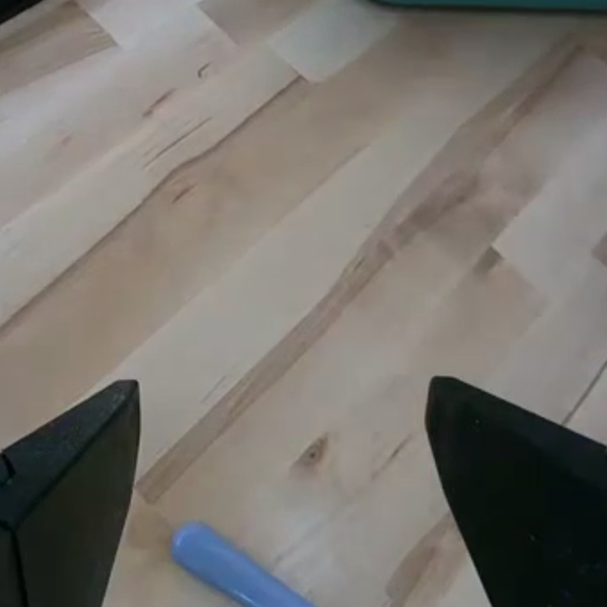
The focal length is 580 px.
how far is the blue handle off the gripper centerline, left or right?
20 mm to the left
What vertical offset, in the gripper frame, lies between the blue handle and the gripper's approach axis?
127 mm down
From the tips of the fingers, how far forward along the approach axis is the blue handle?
About 93 mm
